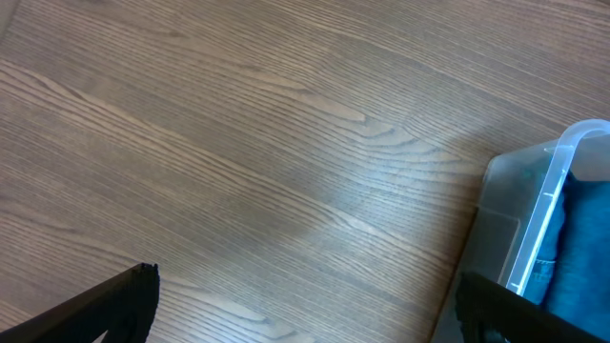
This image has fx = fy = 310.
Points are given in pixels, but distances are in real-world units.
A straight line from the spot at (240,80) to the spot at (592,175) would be 15 inches long.
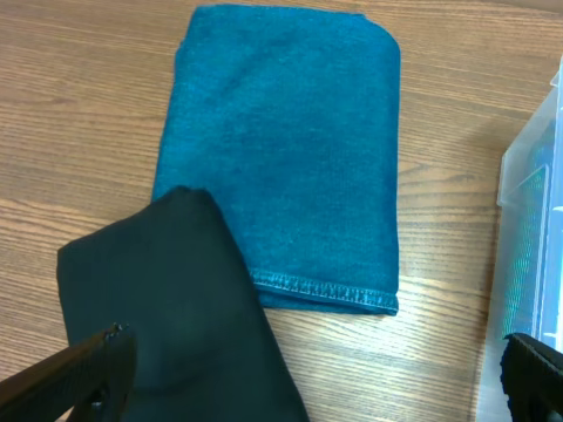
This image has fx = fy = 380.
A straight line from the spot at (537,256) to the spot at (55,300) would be 16 inches long.
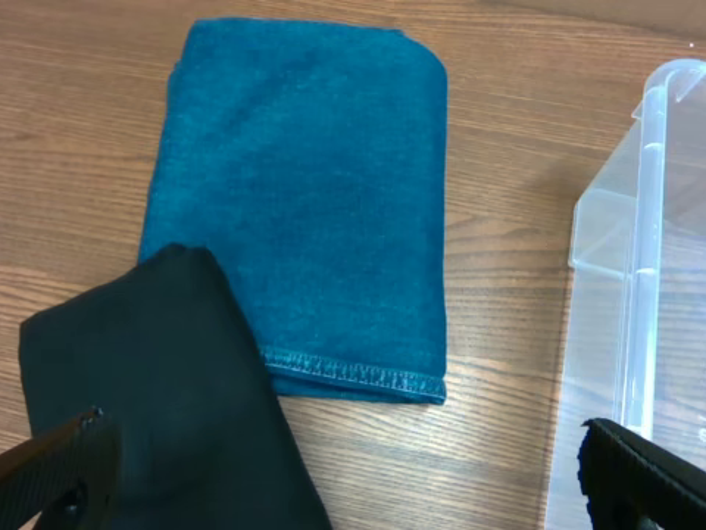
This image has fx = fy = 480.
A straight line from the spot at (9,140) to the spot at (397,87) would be 13 inches long.
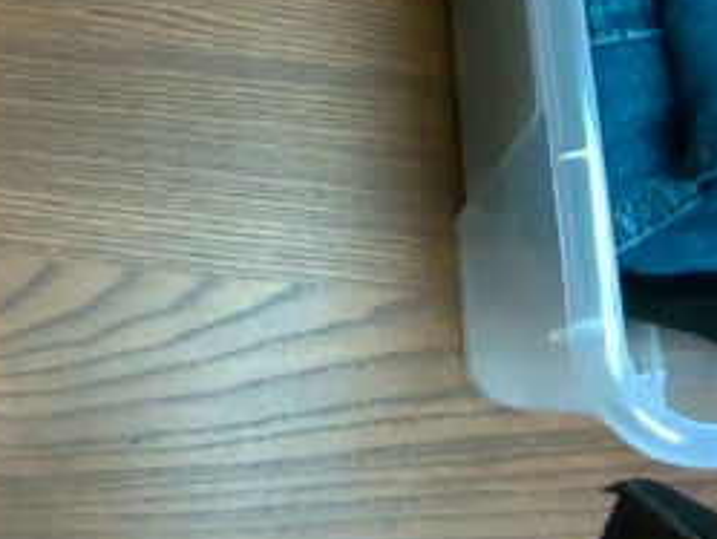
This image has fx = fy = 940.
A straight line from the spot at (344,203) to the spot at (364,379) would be 3 inches long.
